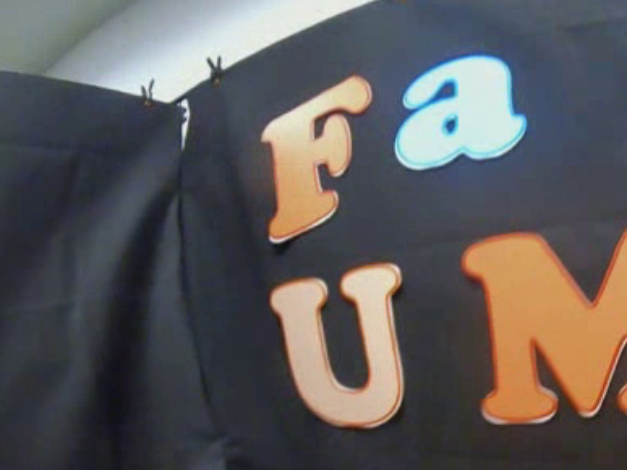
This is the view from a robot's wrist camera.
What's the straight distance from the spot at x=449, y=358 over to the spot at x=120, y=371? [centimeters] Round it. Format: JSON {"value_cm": 80}
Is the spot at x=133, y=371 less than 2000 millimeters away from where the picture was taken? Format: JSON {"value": true}
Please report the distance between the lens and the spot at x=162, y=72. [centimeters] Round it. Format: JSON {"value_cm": 210}
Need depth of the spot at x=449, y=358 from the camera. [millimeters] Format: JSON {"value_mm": 830}
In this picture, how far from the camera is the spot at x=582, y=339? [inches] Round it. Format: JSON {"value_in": 26}
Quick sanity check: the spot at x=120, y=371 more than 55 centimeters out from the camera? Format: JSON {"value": true}
